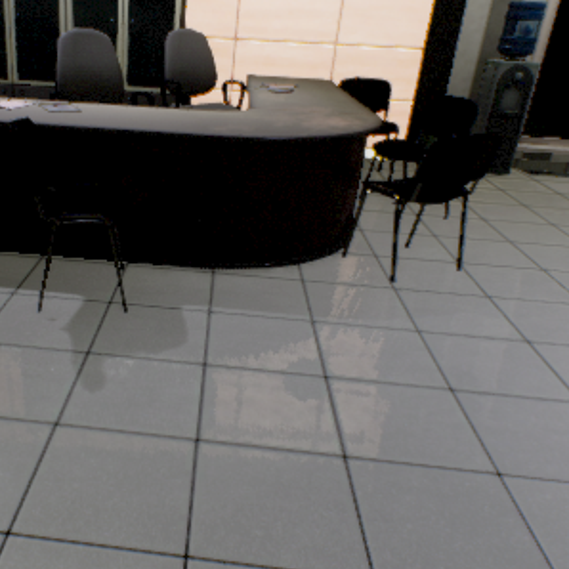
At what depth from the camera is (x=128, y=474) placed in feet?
6.20

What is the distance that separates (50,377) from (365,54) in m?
5.19

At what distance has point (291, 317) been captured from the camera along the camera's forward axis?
3.08 m

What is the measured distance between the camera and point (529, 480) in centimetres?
223

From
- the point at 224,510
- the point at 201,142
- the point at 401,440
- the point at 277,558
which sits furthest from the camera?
the point at 201,142

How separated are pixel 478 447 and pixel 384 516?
22.1 inches

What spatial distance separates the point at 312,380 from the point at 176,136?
1.43m

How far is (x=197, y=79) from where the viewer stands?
17.8 ft

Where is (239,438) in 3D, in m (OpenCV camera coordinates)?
(-0.17, 0.54, 2.15)

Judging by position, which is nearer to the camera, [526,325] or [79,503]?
[79,503]

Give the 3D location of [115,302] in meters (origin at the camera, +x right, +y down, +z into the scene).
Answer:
(-0.86, 0.09, 2.96)

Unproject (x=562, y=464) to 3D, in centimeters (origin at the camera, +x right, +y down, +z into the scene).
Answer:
(91, 61, 234)

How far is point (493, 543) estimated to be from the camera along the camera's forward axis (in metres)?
1.93

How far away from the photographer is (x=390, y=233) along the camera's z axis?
450cm

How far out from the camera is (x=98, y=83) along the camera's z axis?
4.25 meters

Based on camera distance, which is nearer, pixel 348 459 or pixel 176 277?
pixel 348 459

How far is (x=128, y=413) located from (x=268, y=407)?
53 centimetres

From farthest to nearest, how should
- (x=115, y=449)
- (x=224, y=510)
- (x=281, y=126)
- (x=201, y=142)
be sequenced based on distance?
(x=281, y=126)
(x=201, y=142)
(x=115, y=449)
(x=224, y=510)

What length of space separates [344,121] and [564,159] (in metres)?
3.96

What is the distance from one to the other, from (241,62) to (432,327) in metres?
4.17

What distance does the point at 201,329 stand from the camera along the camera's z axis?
2837 millimetres

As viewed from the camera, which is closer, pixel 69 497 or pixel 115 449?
pixel 69 497

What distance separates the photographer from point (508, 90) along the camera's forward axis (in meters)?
6.28
